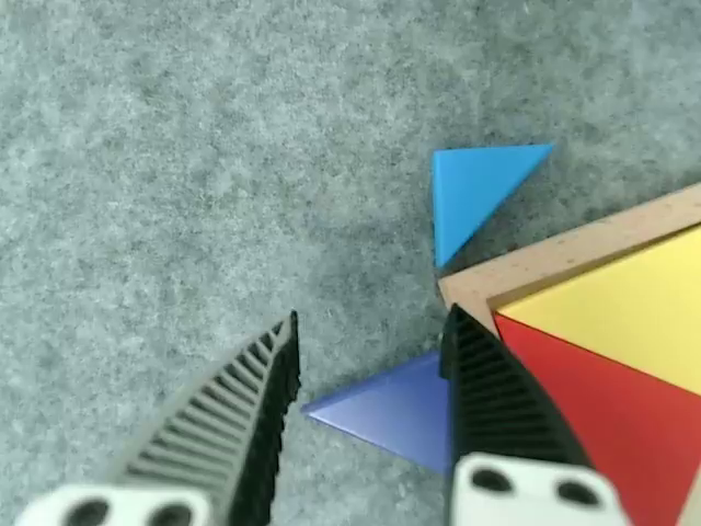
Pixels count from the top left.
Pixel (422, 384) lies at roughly 146 millimetres from the camera.
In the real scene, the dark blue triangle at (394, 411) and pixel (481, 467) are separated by 71 millimetres, point to point.
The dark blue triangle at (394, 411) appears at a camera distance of 146 millimetres.
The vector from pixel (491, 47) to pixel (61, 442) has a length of 191 millimetres.
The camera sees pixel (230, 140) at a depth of 164 millimetres.
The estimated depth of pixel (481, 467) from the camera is 77 millimetres.
